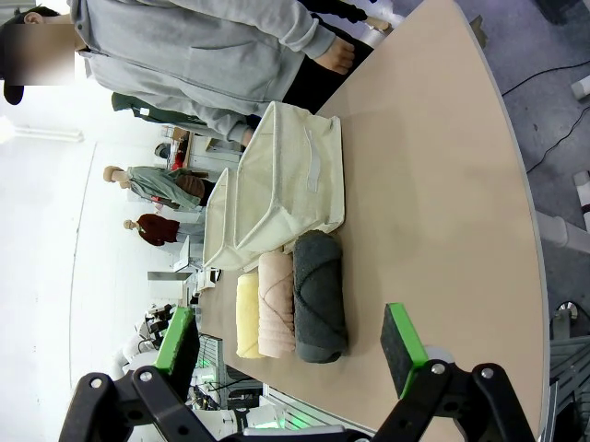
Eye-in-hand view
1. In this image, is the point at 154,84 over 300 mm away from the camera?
yes
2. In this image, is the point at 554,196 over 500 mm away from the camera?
yes
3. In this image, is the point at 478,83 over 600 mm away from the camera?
no
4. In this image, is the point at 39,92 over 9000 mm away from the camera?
no
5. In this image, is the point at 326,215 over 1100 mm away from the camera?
no
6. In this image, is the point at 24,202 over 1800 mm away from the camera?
yes
